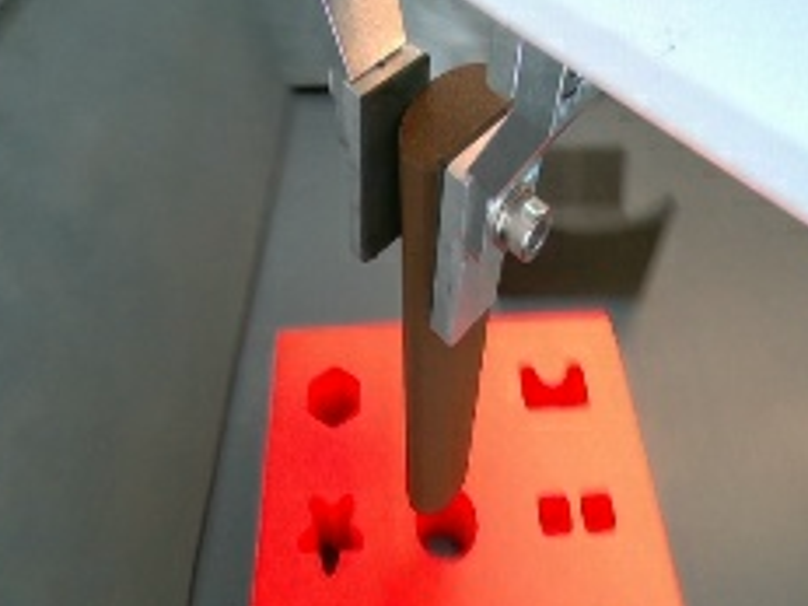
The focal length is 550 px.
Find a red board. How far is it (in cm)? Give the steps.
Pixel: (666, 558)
Opposite edges: (257, 567), (673, 567)
Apparent size = 673 - 257 = 416 px
Physical size ≈ 22.8 cm
Depth = focal length · physical size / apparent size = 550 · 22.8 / 416 = 30.1 cm
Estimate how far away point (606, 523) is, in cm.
32.0
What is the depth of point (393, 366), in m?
0.364
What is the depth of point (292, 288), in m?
0.468
